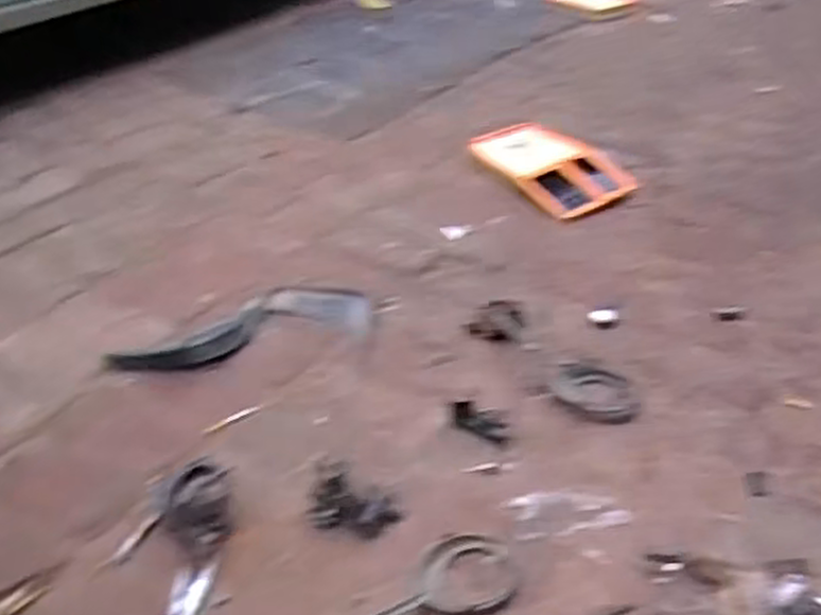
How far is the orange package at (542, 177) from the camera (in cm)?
175.9
